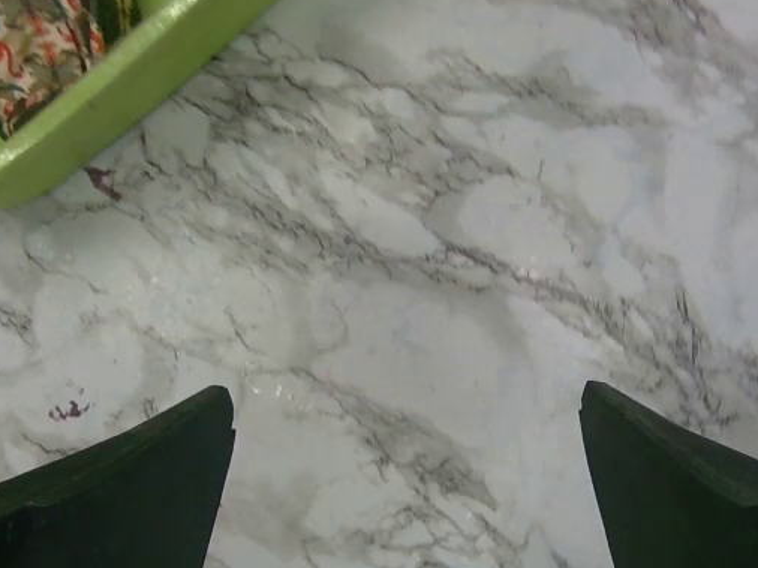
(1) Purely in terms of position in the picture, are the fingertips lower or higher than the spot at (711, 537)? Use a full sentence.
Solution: In the picture, the fingertips appear higher than the spot at (711, 537).
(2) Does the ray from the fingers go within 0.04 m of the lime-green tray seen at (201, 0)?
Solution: nope
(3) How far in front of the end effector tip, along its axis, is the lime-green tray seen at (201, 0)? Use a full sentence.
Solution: Looking down the gripper's axis, the fingertips are behind the lime-green tray seen at (201, 0) by 18.1 cm.
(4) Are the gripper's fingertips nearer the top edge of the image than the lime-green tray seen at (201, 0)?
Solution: Nope.
